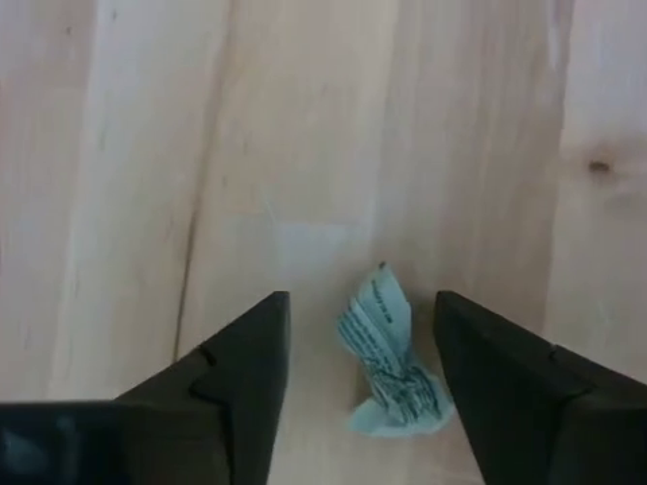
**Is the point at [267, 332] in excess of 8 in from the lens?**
no

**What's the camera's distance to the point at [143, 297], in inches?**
approx. 4.9 in

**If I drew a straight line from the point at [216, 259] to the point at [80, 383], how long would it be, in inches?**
approx. 2.2 in

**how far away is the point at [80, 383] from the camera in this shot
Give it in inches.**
approx. 5.0 in

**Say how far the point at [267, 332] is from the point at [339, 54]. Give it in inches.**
approx. 3.0 in

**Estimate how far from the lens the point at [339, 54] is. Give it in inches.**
approx. 4.5 in

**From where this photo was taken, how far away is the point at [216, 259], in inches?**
approx. 4.8 in

